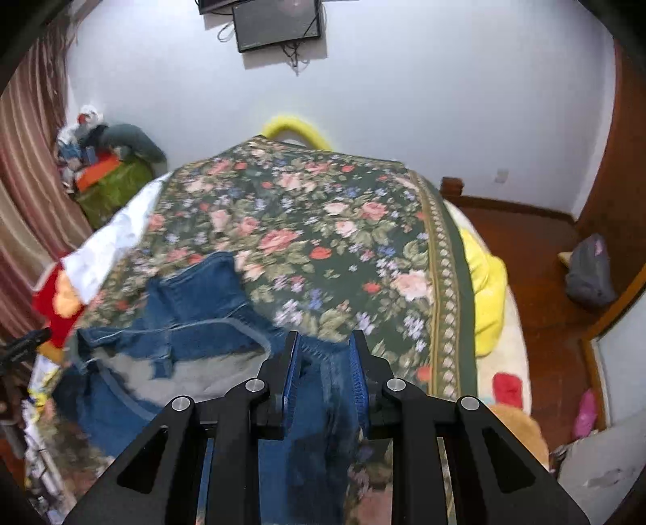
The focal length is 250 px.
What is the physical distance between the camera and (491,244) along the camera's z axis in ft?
3.804

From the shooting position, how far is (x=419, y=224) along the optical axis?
40.0 cm

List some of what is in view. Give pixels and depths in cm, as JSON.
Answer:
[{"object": "jeans", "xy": [194, 307], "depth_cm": 29.4}, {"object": "bedspread", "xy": [323, 226], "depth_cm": 40.1}, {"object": "yellow blanket", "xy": [489, 299], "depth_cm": 30.3}]

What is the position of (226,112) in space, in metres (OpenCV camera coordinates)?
(-0.553, -0.907, 1.104)

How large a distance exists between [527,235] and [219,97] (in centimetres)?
203.5

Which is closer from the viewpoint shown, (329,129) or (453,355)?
(453,355)

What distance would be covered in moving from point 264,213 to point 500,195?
1.589 meters

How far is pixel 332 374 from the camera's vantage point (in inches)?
8.42

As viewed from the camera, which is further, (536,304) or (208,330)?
(536,304)

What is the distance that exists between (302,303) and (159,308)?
0.225 m

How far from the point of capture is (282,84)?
98.8 cm

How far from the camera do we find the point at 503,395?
26.1cm

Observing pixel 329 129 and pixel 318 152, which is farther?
pixel 329 129

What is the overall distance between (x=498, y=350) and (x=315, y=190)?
0.463m

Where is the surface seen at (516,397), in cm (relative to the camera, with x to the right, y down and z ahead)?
(29.3, 19.0, 25.8)

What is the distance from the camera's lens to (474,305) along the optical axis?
292 mm

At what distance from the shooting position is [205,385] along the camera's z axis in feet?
0.791

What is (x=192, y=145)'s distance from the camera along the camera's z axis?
1.256 m
